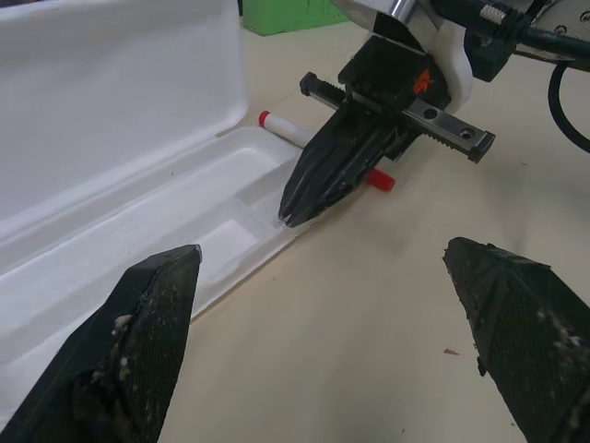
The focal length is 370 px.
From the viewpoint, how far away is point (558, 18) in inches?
7.39

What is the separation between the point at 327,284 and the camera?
0.197 meters

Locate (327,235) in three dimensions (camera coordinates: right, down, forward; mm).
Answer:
(20, 8, 224)

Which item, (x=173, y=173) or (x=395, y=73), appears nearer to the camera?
(x=395, y=73)

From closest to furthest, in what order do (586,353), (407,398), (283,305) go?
1. (586,353)
2. (407,398)
3. (283,305)

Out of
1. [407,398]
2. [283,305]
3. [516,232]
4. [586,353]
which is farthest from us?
[516,232]

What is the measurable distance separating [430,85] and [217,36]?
0.155 m

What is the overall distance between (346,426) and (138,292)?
11.4cm

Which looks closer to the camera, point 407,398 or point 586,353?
point 586,353

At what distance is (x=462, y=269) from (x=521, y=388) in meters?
0.031

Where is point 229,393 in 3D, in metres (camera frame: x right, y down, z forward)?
(-0.027, 0.072, 0.153)

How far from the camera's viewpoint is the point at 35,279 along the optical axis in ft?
0.624

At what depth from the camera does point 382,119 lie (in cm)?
18.4

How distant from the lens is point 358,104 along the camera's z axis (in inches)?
7.49

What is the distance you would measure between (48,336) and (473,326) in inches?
7.03

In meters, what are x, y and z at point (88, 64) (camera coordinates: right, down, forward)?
(-0.113, -0.088, 0.198)

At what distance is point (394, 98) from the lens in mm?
170

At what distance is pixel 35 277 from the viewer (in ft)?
0.627

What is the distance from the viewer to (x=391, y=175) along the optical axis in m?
0.272

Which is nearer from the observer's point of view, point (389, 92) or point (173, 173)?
point (389, 92)

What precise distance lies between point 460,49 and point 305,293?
0.459 feet

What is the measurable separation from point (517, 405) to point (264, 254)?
0.152 m

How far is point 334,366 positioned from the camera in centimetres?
16.4
